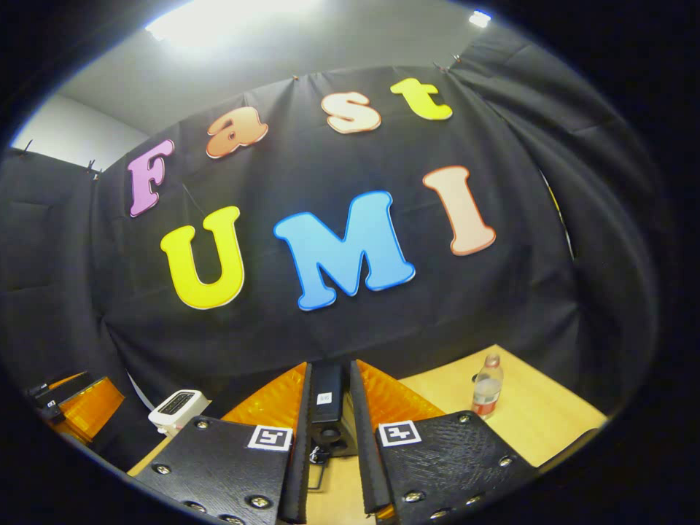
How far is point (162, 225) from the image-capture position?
0.586m

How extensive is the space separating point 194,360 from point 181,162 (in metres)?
0.796

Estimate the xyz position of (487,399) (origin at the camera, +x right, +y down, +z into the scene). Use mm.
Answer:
(301, 318, 340)

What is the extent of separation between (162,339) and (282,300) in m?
0.510

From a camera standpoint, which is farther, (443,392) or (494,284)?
(494,284)

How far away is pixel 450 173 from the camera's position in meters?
0.642

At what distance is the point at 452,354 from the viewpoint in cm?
66.6

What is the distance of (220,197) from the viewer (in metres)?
0.600

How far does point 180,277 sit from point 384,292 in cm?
62.7

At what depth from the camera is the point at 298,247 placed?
616 mm

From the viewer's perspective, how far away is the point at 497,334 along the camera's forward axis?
66.9 centimetres

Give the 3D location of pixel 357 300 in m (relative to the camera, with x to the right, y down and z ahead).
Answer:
(0.022, 0.117, 0.635)

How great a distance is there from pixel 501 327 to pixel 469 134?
78.6 centimetres

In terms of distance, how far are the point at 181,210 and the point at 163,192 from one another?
0.460ft

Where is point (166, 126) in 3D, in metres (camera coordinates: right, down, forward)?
(-0.749, -0.677, 0.581)

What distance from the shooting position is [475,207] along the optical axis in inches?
25.36

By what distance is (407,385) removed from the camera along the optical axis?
622mm

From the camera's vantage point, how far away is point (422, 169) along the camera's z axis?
0.641 metres

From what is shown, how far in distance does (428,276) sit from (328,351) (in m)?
0.380
